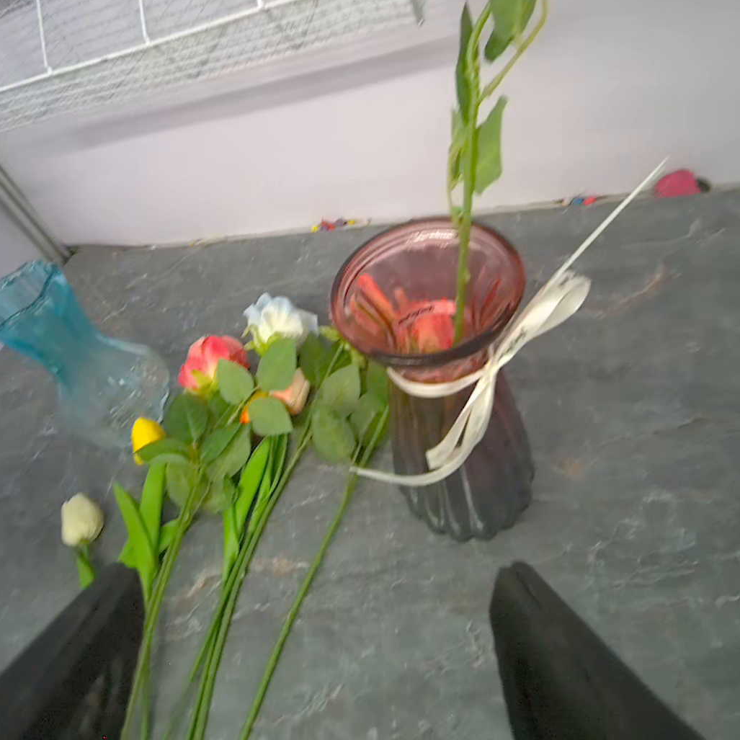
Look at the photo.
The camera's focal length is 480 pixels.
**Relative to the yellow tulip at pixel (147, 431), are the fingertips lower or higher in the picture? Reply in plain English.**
In the picture, the fingertips appear lower than the yellow tulip at pixel (147, 431).

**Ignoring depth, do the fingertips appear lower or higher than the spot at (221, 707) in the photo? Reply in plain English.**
The fingertips are higher in the photo.

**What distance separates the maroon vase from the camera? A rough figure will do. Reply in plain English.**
That's 29 centimeters.

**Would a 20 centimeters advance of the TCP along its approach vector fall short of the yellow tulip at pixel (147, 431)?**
Yes.

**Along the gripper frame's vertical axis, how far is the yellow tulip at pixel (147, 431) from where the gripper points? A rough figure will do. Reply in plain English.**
It's 23 centimeters down.

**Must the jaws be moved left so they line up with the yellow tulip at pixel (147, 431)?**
Yes.

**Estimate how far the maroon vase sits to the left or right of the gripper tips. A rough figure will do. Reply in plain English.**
Estimate: 5 centimeters to the right.

